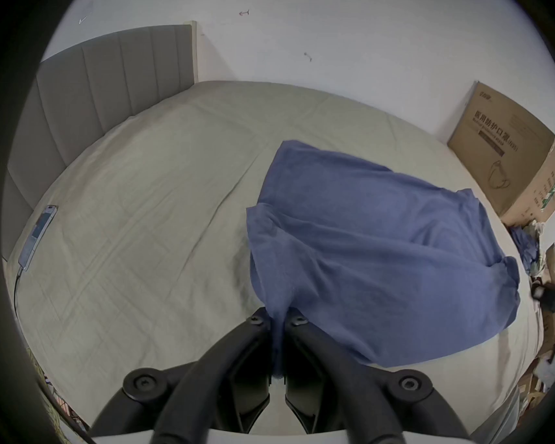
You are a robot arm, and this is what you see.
The camera is separated from the spot at column 173, row 94 by 632 mm.
The camera is separated from the spot at column 181, row 349 by 121 mm.
The camera is separated from the spot at column 147, row 179 by 245 mm.
The camera is separated from the spot at column 381, row 265 by 184 mm.
